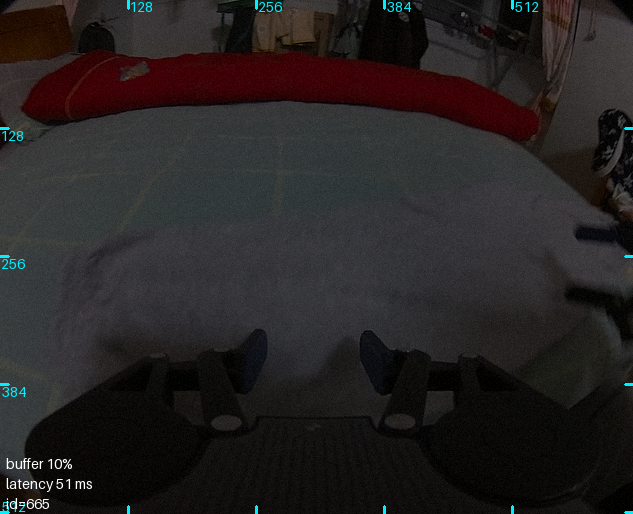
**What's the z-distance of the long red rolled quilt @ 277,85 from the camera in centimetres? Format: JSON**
{"answer_cm": 62.4}

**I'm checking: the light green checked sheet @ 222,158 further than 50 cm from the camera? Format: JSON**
{"answer": false}

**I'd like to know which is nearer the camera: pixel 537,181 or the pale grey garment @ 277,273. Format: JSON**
{"answer": "pale grey garment @ 277,273"}

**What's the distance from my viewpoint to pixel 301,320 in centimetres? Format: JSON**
{"answer_cm": 18.6}

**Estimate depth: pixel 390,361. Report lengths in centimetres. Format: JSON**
{"answer_cm": 10.4}

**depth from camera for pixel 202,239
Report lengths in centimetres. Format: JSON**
{"answer_cm": 23.1}

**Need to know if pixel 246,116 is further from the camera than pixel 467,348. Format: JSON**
{"answer": true}

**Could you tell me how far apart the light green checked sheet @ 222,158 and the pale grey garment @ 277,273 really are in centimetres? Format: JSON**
{"answer_cm": 23.9}

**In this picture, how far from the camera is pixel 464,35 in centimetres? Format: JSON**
{"answer_cm": 190.6}

